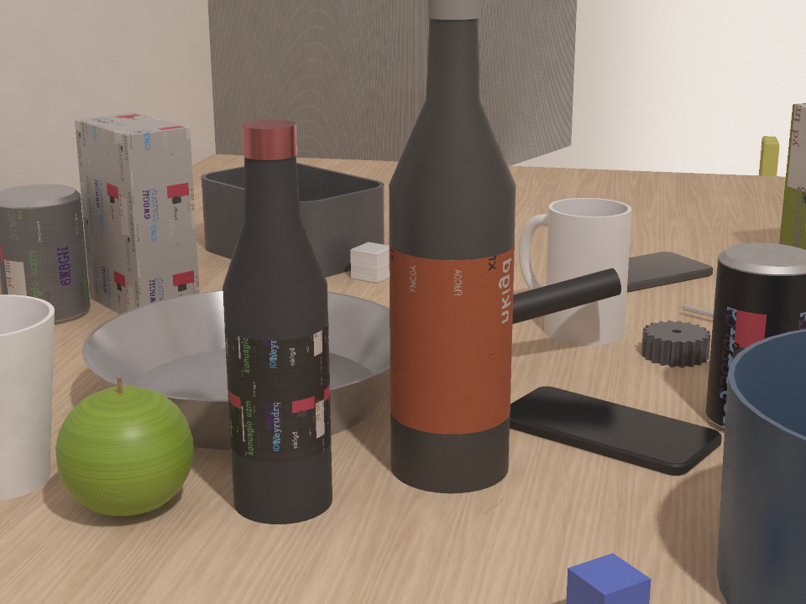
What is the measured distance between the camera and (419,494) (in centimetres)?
75.3

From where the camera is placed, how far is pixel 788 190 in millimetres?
1145

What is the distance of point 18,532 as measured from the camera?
0.709 m

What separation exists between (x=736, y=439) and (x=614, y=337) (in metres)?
0.404

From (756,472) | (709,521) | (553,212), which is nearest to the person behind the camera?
(756,472)

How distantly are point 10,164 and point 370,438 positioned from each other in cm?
57.2

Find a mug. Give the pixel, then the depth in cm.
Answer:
(579,258), 98.1 cm

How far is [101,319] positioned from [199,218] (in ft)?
1.163

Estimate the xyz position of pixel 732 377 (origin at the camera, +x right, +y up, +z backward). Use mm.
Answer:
(169, -39, -626)

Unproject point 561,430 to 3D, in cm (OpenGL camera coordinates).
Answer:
(10.6, -8.7, -82.2)

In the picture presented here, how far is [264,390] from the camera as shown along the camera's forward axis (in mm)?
691

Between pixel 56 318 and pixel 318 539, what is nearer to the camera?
pixel 318 539

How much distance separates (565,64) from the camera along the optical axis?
5.612 m

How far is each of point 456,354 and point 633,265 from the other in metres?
0.508

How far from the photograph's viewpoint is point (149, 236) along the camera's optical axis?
1036 millimetres

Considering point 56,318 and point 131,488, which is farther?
point 56,318

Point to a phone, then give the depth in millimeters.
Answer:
[614, 429], 823 millimeters

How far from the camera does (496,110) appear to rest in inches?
204.25

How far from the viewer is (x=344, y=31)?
4.258m
